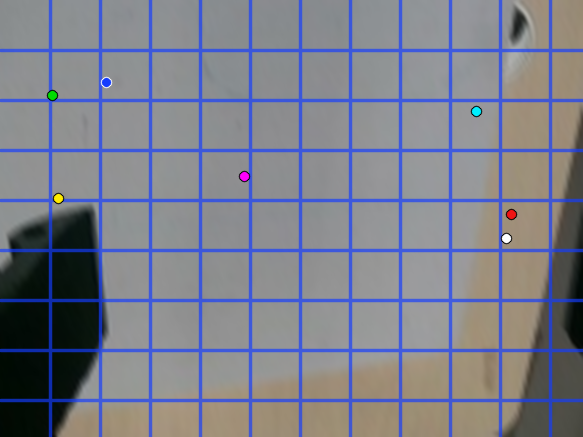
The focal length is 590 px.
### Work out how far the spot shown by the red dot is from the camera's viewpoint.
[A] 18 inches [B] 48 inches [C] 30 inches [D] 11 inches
A

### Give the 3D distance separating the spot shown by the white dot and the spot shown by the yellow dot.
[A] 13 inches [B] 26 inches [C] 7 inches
A

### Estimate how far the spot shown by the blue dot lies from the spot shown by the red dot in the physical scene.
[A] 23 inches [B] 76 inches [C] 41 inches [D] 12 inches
D

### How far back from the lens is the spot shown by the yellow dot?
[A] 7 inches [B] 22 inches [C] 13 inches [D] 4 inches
C

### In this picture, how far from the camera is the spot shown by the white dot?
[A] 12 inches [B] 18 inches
B

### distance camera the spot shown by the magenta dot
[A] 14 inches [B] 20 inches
A

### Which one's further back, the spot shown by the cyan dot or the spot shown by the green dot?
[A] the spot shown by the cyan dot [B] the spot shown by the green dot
A

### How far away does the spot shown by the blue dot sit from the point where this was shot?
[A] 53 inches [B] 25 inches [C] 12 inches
C

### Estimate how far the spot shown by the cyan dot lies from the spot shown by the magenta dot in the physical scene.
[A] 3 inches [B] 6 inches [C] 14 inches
B

